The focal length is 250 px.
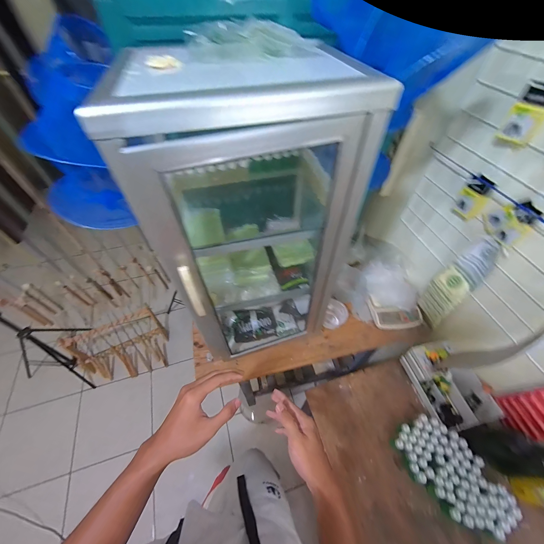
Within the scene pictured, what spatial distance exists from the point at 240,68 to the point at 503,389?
93.2 cm

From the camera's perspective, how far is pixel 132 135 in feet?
0.892

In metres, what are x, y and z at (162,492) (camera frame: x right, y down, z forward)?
(-0.517, 1.043, 1.167)

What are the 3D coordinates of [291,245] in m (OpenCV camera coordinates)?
(0.053, -0.073, 0.675)

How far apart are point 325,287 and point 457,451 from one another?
577 mm

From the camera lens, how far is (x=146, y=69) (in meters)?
0.334

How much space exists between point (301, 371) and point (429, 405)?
543 millimetres

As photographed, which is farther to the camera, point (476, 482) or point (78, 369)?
point (78, 369)

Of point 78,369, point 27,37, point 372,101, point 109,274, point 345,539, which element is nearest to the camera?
point 372,101

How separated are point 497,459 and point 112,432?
5.571ft

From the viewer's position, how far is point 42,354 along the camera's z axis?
4.944 ft

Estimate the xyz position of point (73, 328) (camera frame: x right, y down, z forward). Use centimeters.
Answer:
(-108.5, 30.8, 134.8)

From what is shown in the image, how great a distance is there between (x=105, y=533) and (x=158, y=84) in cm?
59.1

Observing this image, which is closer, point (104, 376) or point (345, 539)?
point (345, 539)

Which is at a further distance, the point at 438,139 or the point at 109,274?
the point at 109,274

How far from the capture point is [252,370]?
0.763 meters

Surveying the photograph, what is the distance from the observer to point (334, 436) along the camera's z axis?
2.405 ft

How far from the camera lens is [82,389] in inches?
56.60

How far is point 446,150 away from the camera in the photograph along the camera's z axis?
2.105 feet

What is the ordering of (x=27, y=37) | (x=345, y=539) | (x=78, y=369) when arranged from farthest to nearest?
(x=78, y=369), (x=27, y=37), (x=345, y=539)

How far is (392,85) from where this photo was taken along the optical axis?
11.63 inches

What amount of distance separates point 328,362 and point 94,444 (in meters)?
1.332

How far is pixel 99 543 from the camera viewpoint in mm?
322
